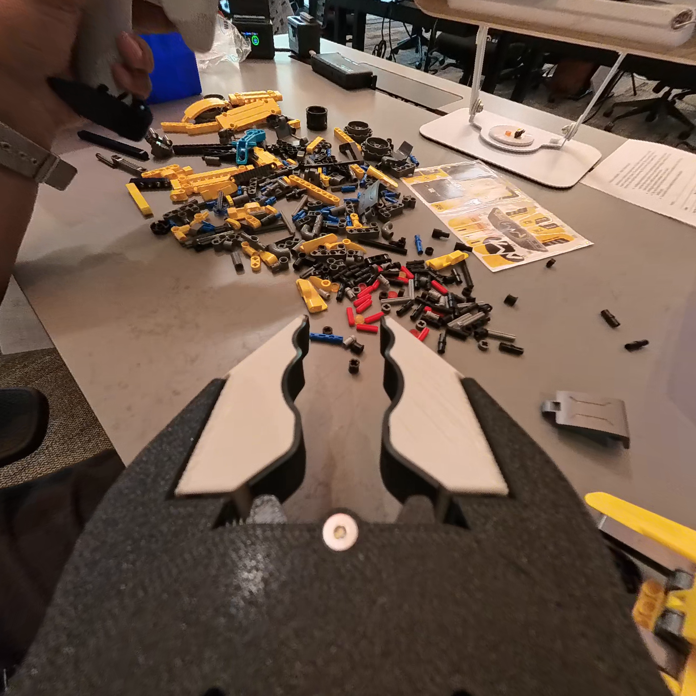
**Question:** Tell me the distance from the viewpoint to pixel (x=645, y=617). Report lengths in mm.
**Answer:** Depth: 115 mm.

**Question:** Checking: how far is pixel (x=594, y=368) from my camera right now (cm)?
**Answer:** Its depth is about 21.0 cm.

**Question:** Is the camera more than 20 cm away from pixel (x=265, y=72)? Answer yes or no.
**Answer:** yes

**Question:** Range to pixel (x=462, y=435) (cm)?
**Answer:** Roughly 7.5 cm.

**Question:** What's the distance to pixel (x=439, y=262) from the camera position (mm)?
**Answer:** That's 256 mm.

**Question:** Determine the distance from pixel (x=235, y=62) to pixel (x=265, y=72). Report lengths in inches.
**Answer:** 3.0 in or so.

